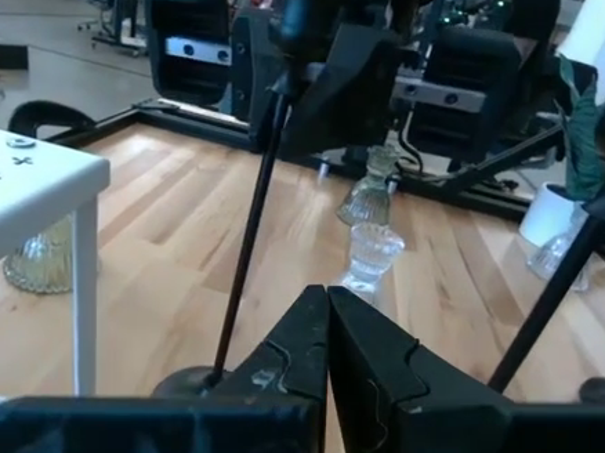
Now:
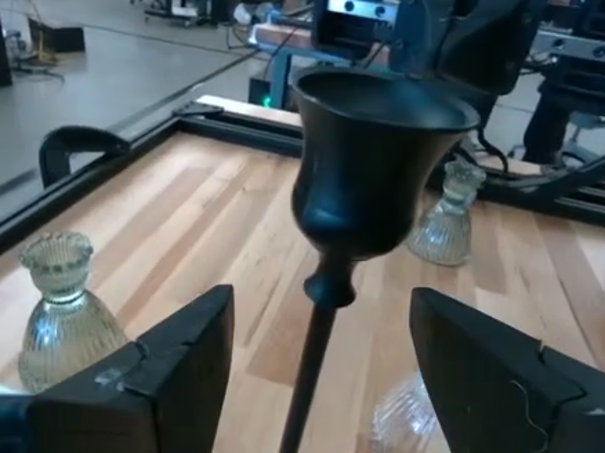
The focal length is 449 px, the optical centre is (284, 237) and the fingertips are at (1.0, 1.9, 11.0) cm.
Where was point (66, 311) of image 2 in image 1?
[55, 238]
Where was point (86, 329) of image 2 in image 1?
[68, 250]
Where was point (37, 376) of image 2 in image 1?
[23, 275]
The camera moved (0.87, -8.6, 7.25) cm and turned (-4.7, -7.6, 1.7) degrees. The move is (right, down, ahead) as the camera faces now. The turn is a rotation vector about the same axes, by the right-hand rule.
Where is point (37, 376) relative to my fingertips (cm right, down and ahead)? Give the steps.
Match in image 1: (23, 275)
Lens distortion: small
Without the rotation = (23, 275) rotated by (4.7, 7.6, -1.7) degrees = (99, 243)
Disparity in y = 243 - 376 = -133 px
Pixels from centre = 243 - 237 = 6 px
Depth = (focal length * move down - pixels from centre * move ahead) / disparity = (449 * (-8.6) - 6 * 7.25) / (-133) = (-3861.4 - 43.5) / (-133) = -3904.9 / (-133) = 29.4 cm
Right of the camera ≈ -16.4 cm
Down from the camera ≈ 9.1 cm
From the fingertips = (right, down, depth) - fingertips = (-16.4, 9.1, 29.4) - (1.0, 1.9, 11.0) = (-17.4, 7.2, 18.4) cm
If I closed now, would that point be between the fingertips? no
